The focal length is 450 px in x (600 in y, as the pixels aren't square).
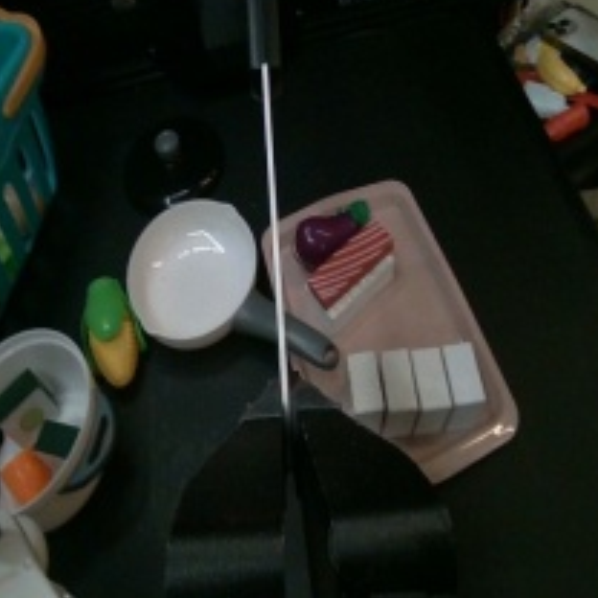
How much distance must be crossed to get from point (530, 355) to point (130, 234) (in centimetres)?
39.8

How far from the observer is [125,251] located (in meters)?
0.468

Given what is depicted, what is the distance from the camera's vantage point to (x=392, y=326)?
0.403 m

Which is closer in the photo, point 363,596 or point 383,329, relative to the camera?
point 363,596

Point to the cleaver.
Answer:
(274, 231)

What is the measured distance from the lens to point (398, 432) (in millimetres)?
344

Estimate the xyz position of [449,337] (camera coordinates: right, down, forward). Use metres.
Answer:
(0.129, 0.026, 0.395)

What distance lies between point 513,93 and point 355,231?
269mm

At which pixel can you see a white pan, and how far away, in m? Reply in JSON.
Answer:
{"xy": [194, 268], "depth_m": 0.434}

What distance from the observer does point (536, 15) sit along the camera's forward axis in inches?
36.03

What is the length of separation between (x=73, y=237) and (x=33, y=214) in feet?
0.142

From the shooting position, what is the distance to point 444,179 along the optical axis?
487mm

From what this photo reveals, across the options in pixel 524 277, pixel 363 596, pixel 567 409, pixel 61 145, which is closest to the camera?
pixel 363 596

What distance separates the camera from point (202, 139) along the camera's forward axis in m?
0.525

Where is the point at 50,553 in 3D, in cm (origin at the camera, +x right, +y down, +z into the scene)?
(-19.1, 14.7, 32.2)

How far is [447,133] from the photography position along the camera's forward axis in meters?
0.521

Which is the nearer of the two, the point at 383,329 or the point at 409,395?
the point at 409,395

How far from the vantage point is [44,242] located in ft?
1.576

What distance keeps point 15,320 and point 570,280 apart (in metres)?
0.532
